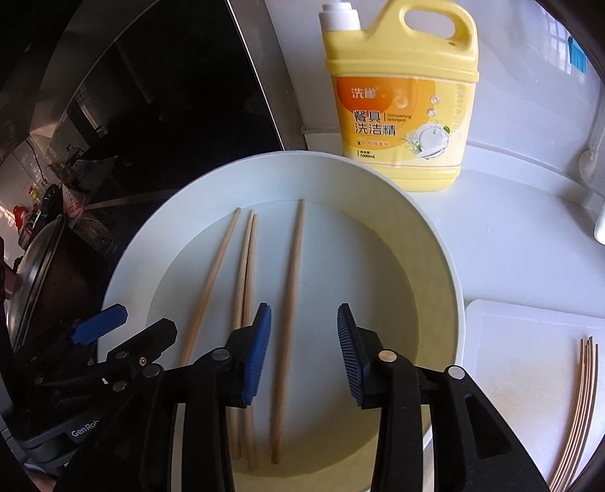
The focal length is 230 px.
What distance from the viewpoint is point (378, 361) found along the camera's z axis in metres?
0.073

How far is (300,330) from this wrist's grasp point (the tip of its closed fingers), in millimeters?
46

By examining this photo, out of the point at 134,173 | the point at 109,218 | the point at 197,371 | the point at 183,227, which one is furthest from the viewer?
the point at 109,218

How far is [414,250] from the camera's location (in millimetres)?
152

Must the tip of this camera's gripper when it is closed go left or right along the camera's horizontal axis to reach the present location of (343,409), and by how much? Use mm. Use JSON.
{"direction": "right", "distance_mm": 26}

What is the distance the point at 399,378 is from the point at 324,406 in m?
0.101

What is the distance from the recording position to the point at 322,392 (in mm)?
144

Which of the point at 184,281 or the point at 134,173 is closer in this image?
the point at 184,281

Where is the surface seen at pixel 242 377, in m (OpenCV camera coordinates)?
(-0.021, 0.040, 0.070)

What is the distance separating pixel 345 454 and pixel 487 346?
13.8 cm

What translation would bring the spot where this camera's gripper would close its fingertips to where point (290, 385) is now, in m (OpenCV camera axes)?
(-0.011, 0.056, 0.022)

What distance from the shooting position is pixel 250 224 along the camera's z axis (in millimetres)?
235

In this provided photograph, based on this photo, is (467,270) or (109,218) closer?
(467,270)

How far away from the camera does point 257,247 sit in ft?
0.727

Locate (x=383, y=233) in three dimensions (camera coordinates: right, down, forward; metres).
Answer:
(0.068, -0.021, 0.190)

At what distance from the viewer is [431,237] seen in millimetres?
128

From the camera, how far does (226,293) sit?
20.2 cm

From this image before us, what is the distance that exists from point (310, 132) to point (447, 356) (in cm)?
30.7

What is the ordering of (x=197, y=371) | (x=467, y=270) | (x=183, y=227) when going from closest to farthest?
(x=197, y=371) < (x=467, y=270) < (x=183, y=227)

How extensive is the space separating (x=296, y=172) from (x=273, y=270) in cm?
9.5

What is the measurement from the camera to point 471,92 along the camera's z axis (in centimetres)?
12.3

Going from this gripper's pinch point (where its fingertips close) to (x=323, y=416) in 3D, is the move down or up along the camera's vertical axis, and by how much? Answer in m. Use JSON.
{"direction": "down", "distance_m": 0.073}

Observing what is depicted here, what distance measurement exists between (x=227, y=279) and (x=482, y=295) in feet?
0.791

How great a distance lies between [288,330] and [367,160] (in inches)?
7.05

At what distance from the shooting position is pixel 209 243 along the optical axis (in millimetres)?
241

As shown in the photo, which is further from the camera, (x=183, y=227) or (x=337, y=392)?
(x=183, y=227)

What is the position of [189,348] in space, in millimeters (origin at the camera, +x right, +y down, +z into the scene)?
(-103, 81, 180)
